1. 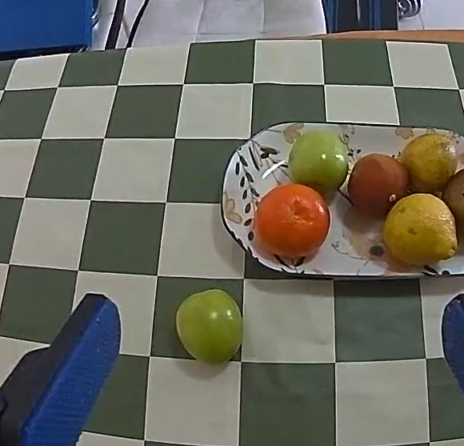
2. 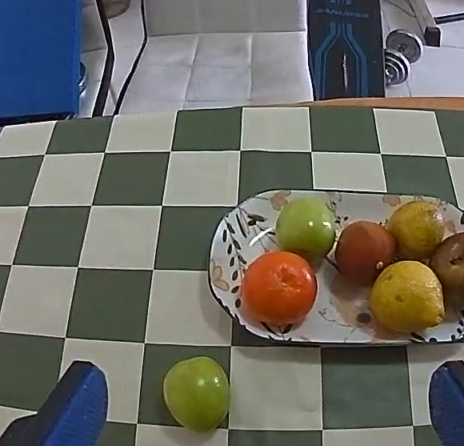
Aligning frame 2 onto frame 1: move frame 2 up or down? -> up
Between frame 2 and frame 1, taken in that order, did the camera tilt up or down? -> down
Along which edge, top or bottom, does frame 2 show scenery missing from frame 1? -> top
